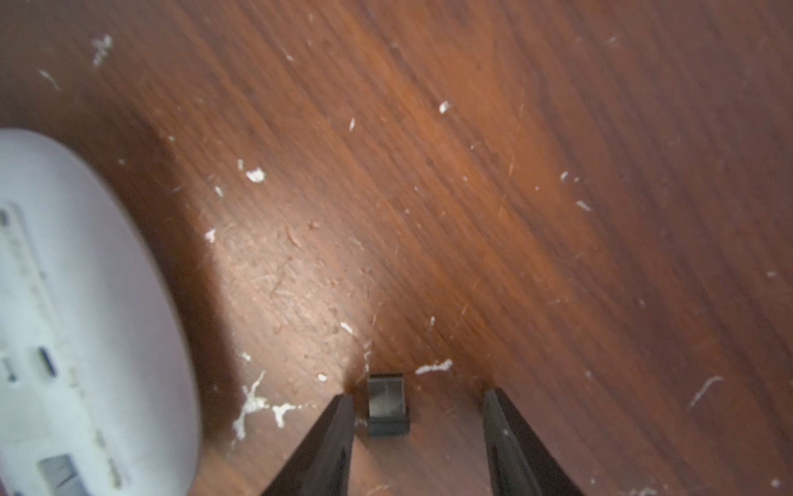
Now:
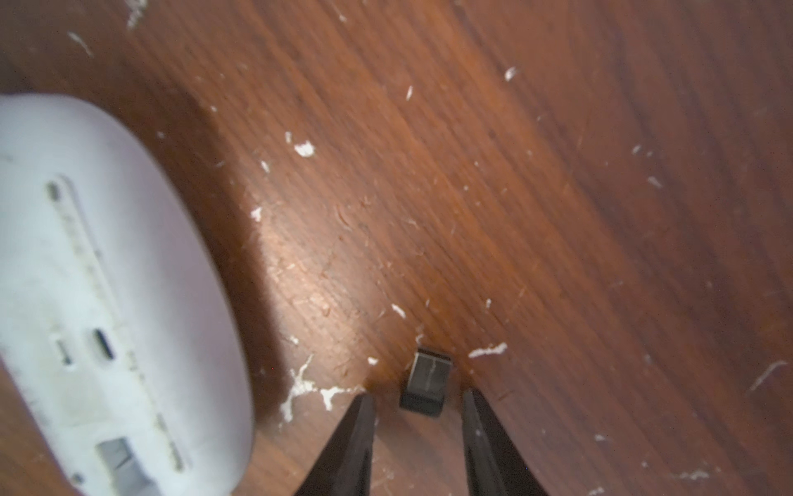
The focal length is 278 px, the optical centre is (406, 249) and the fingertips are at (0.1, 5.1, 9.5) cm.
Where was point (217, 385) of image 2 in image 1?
[162, 402]
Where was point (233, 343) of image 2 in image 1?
[182, 360]
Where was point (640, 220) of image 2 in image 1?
[572, 241]
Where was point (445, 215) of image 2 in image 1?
[388, 236]
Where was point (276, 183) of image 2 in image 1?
[229, 207]
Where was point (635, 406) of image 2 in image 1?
[579, 422]
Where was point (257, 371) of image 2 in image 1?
[209, 388]
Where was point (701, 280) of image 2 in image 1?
[633, 299]
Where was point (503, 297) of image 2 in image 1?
[446, 314]
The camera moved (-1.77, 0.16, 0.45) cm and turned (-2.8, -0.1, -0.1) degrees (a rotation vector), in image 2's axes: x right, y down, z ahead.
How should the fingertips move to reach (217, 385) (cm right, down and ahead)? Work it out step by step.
Same point in image 1: (162, 402)
Lens distortion: small
Without the rotation = (162, 402) rotated by (2.8, 0.1, 0.1) degrees = (169, 384)
Shift in x = 169 − 217 = -48 px
Pixels from centre = 169 − 406 = -237 px
Depth = (focal length × move right − pixels from centre × move ahead) / shift = (278 × (-1.77) − (-237) × 0.45) / (-48) = (-492.06 − (-106.65)) / (-48) = -385.41 / (-48) = 8.0 cm
Right of the camera ≈ -5.5 cm
Down from the camera ≈ 3.7 cm
Offset = (right, down, depth) − fingertips = (-5.5, 3.7, 8.0) − (0.1, 5.1, 9.5) = (-5.6, -1.4, -1.5) cm
Would closing now pinch that exact spot? no
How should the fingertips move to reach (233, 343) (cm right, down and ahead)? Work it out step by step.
Same point in image 1: (182, 360)
Lens distortion: small
Without the rotation = (182, 360) rotated by (2.8, 0.1, 0.1) degrees = (187, 344)
Shift in x = 187 − 233 = -46 px
Pixels from centre = 187 − 406 = -219 px
Depth = (focal length × move right − pixels from centre × move ahead) / shift = (278 × (-1.77) − (-219) × 0.45) / (-46) = (-492.06 − (-98.55)) / (-46) = -393.51 / (-46) = 8.6 cm
Right of the camera ≈ -5.4 cm
Down from the camera ≈ 2.7 cm
Offset = (right, down, depth) − fingertips = (-5.4, 2.7, 8.6) − (0.1, 5.1, 9.5) = (-5.5, -2.4, -0.9) cm
Would closing now pinch that exact spot? no
